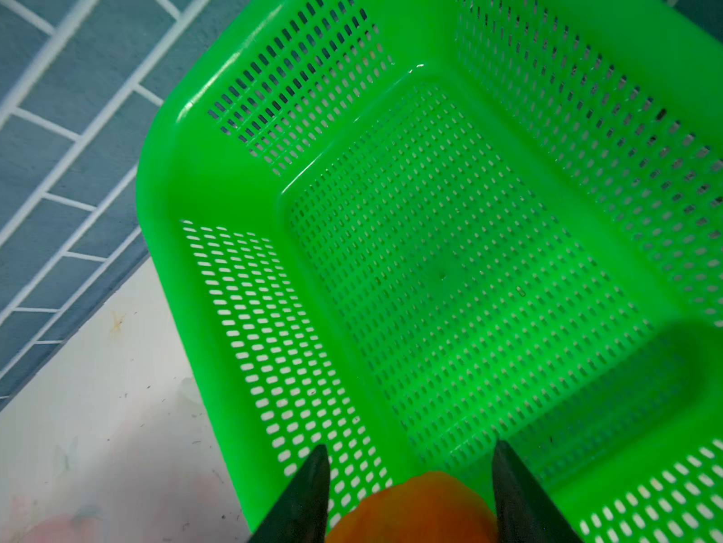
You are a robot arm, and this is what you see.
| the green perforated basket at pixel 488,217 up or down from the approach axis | up |
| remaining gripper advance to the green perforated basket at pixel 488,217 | 15.6 centimeters |
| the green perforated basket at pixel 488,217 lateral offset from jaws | right: 6.3 centimeters |
